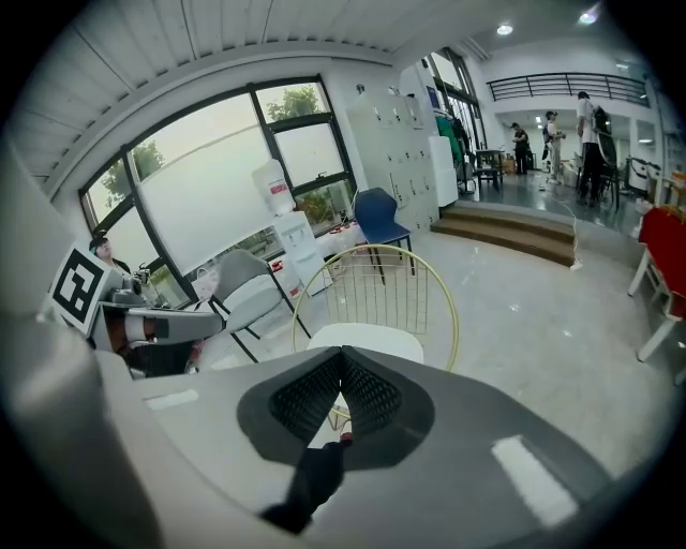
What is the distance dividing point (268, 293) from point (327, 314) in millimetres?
532

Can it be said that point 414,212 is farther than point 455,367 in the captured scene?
Yes

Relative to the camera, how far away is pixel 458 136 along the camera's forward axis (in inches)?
75.10

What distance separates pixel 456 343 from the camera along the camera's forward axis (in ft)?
1.060

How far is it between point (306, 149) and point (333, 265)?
148.9cm

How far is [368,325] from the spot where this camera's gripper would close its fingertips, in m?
0.526

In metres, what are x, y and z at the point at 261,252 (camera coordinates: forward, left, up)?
(1.962, 1.062, 0.224)

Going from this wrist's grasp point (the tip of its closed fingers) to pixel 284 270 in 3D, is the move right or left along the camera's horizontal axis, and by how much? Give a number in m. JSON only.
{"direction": "left", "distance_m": 0.515}

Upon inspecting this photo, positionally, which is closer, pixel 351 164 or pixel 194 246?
pixel 194 246

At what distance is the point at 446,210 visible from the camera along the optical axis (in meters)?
2.098

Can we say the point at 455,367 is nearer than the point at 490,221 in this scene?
Yes

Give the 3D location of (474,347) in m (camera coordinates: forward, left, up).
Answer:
(0.730, -0.754, -0.450)

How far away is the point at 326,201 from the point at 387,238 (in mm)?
1225

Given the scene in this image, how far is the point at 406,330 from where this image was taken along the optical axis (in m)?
1.017

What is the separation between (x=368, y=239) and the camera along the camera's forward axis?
4.724 ft

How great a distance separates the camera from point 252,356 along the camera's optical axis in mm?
1026

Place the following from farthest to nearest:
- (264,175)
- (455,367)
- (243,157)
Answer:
(243,157), (264,175), (455,367)

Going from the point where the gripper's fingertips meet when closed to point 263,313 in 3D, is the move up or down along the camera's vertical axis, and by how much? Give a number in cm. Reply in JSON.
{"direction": "down", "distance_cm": 21.7}

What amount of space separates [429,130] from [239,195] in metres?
2.501

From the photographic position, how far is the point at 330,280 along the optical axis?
1.715 m

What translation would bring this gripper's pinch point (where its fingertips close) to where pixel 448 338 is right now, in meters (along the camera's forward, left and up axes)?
(0.743, -0.653, -0.367)

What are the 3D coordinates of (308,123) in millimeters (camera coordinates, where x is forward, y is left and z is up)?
(1570, 429, 1791)

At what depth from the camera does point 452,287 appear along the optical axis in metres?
1.168

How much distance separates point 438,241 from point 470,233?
39.6cm

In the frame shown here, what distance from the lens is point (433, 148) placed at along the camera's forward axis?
166.7 centimetres

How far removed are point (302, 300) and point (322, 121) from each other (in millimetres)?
2200

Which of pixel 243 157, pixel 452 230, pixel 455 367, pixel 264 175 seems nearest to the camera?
pixel 455 367
